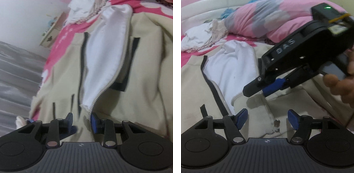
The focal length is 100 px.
Question: Estimate how far from the lens point (29, 30) is.
A. 199 in
B. 125 in
C. 49 in
D. 78 in
Answer: C

Question: How much further from the camera does point (87, 47) appear to be than point (102, 127)?
A. 15 in
B. 39 in
C. 24 in
D. 9 in
Answer: D

Question: Which is closer to where the photo was taken from, point (29, 146) or point (68, 74)?
A. point (68, 74)
B. point (29, 146)
Answer: B

Question: does point (153, 139) exceed 1.2 in in distance from the camera
A. No
B. Yes
Answer: B

